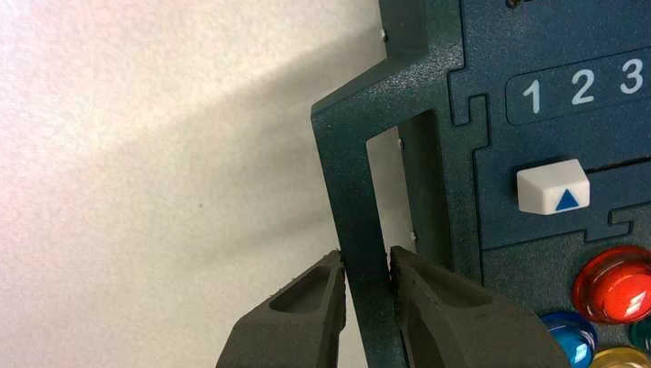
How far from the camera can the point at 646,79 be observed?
116 millimetres

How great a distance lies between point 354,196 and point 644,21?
0.326 ft

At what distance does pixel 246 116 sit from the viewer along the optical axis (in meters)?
0.20

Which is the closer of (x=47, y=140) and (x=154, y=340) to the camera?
(x=47, y=140)

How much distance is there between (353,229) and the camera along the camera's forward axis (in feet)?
0.42

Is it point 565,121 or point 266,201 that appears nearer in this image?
point 565,121

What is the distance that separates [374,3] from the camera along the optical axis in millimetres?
187

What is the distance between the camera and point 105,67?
19.4cm

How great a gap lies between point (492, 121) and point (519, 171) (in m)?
0.02

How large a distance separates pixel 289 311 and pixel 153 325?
193mm

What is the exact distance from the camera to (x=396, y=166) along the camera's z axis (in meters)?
0.21

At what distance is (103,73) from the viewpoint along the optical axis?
0.20m

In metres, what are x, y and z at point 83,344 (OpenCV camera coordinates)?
(-0.154, 0.103, 0.249)

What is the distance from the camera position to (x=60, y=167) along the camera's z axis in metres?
0.21

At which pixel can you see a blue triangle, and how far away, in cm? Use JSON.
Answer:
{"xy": [567, 201], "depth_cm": 11.7}

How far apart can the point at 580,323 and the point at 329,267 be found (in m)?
0.10

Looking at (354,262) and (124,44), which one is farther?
(124,44)

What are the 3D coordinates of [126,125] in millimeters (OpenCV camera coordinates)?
(-101, -30, 203)
